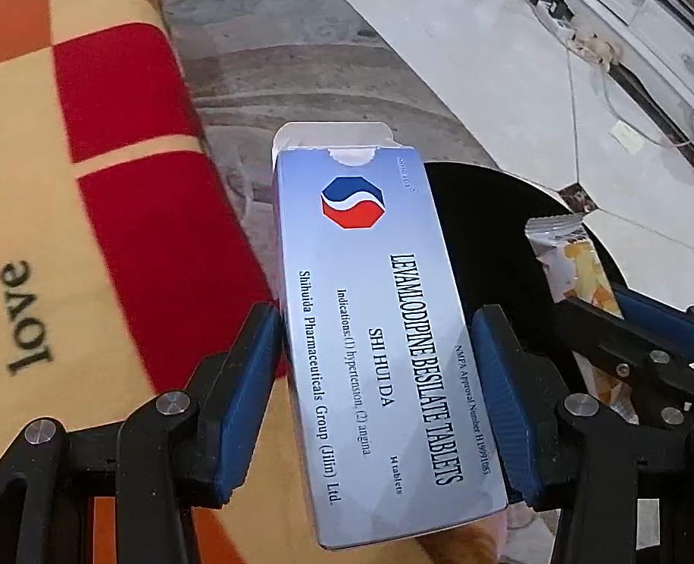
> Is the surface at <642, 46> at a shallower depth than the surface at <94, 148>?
No.
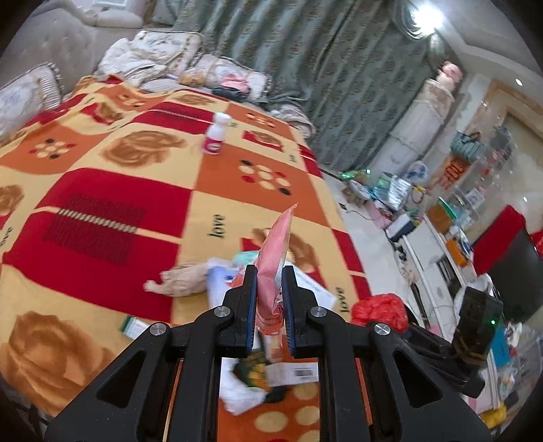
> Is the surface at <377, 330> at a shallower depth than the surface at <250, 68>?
Yes.
